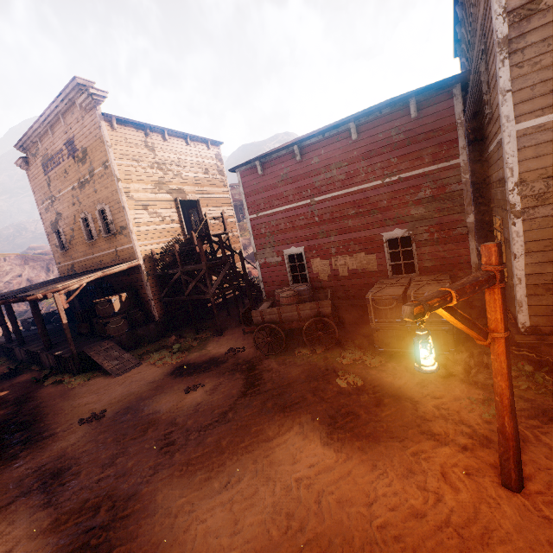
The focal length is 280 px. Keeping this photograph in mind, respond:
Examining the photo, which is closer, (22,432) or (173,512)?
(173,512)

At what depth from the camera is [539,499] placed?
3.57 metres

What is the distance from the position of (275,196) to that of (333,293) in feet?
14.9

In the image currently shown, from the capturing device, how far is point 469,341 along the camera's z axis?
7.55 m

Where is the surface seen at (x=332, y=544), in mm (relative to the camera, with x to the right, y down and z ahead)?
(719, 3462, 3568)

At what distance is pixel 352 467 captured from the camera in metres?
4.62

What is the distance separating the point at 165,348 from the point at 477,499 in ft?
38.0

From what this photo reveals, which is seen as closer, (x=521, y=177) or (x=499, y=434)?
(x=499, y=434)

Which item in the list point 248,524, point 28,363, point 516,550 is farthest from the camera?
point 28,363

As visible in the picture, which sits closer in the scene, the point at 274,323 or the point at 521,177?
the point at 521,177

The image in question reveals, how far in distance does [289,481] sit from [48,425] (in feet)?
25.2

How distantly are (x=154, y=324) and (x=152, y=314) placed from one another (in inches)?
21.6

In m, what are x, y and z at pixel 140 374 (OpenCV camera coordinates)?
(-5.06, 3.65, 10.29)

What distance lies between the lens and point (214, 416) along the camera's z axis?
22.2 feet

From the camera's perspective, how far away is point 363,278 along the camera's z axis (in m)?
10.1

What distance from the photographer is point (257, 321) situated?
965 centimetres

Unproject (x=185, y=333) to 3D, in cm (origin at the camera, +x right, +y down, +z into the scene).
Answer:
(-477, 296, 1448)

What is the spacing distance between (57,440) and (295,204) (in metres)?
10.3

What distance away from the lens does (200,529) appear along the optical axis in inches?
161

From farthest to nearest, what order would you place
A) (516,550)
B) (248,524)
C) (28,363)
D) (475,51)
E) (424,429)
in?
(28,363) → (475,51) → (424,429) → (248,524) → (516,550)

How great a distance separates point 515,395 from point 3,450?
39.8 feet

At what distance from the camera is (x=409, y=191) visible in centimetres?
870

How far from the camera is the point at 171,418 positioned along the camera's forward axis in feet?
23.3
